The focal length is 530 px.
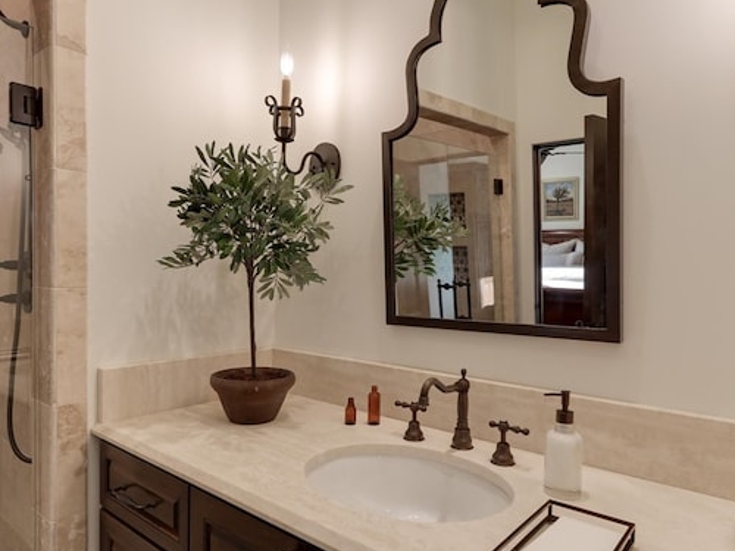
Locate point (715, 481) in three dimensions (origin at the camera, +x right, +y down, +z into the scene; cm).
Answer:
(67, 39, 101)

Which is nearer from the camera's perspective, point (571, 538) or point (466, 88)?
point (571, 538)

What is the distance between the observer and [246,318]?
6.09ft

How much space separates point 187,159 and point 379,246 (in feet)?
2.21

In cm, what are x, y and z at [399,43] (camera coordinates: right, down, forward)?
(9, -69, 155)

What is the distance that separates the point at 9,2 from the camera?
1.53 meters

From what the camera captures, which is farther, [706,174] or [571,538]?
[706,174]

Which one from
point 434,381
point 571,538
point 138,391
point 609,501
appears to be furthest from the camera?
point 138,391

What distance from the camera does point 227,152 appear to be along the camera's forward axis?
4.66 feet

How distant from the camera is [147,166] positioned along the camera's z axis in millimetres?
1592

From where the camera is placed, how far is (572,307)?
3.96 feet

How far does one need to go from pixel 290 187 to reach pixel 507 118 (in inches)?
23.0

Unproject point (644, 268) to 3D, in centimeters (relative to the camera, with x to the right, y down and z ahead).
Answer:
(59, -2, 111)

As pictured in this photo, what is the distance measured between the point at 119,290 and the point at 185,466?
2.01 feet

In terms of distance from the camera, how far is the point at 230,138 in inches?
70.8

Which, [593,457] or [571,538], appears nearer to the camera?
[571,538]

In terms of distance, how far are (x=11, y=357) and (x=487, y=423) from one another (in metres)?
1.50

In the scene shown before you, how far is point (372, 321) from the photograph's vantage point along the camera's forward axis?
1.62 meters

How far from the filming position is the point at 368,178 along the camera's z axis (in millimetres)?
1643

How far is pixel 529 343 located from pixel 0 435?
1828 mm

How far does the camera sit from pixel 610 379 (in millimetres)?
1164

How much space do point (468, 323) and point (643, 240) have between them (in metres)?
0.47

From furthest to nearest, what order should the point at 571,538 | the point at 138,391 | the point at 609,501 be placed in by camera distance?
the point at 138,391 > the point at 609,501 > the point at 571,538
